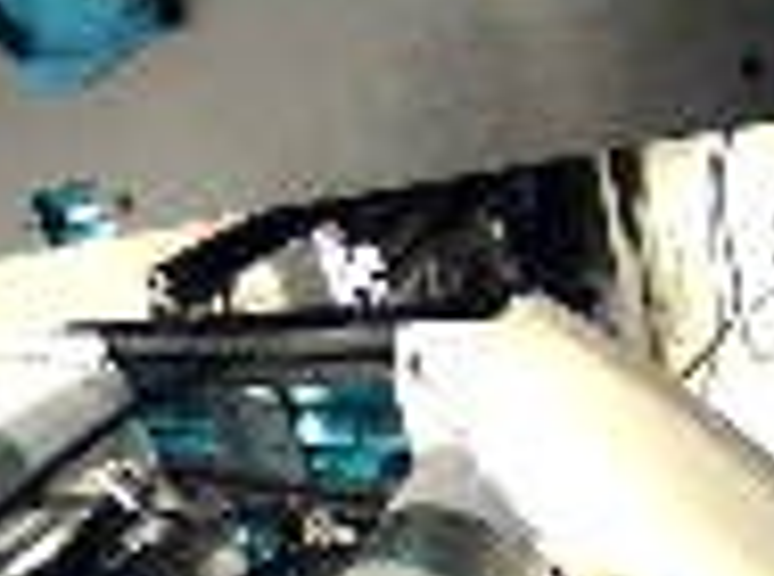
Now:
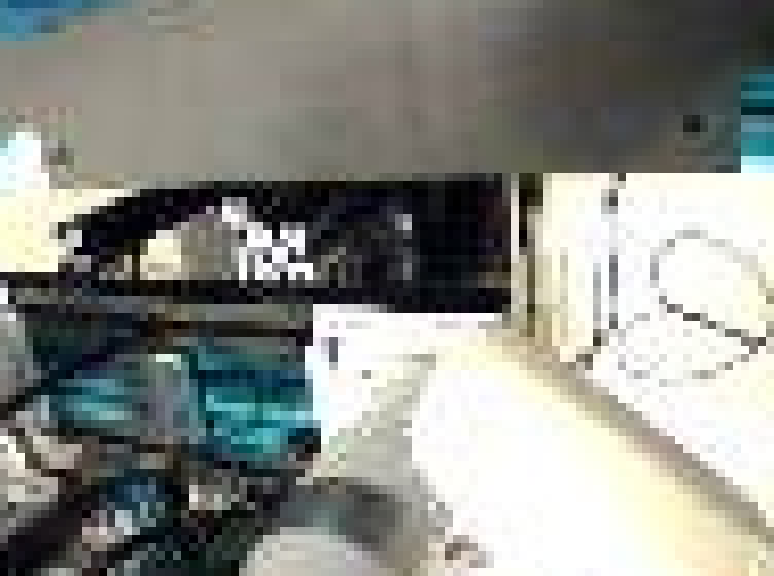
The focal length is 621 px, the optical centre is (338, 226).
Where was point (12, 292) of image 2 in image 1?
[109, 341]
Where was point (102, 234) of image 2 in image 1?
[186, 274]
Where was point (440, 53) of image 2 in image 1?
[466, 38]
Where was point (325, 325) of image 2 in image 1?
[407, 341]
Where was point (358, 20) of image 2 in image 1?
[377, 19]
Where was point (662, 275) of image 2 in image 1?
out of view
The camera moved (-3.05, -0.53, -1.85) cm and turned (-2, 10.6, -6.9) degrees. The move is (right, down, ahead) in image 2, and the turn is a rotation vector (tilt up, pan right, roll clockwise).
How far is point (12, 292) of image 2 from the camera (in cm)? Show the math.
Same point in image 1: (109, 341)
Lens distortion: too large to triangulate
Estimated depth ≈ 57.1 cm
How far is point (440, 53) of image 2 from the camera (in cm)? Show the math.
Same point in image 1: (466, 38)
Lens distortion: small
Corrected for the turn = (466, 38) rotated by (2, -10.6, 6.9) degrees = (373, 29)
Parallax in x = 373 − 440 = -67 px
Pixels from centre = 373 − 338 = 35 px
Depth = (focal length × move right − pixels from centre × move ahead) ÷ parallax = (621 × (-3.05) − 35 × (-1.85)) ÷ (-67) = (-1894.05 − (-64.75)) ÷ (-67) = -1829.3 ÷ (-67) = 27.3 cm
